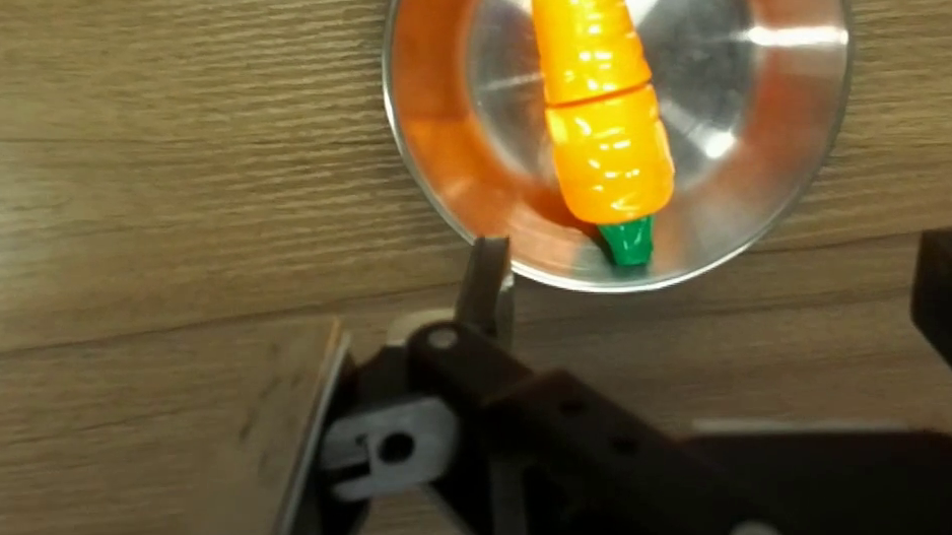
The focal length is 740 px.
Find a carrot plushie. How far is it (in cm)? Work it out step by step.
Position in the image: (607, 133)
Edge pixels: (544, 87), (647, 66)
Size in pixels = √((647 − 544)² + (87 − 66)²) = 105 px
True size ≈ 3.1 cm
Depth = focal length × true size / size in pixels = 740 × 3.1 / 105 = 21.8 cm
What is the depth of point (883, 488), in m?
0.086
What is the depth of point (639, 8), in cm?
23.9
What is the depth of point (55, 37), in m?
0.221
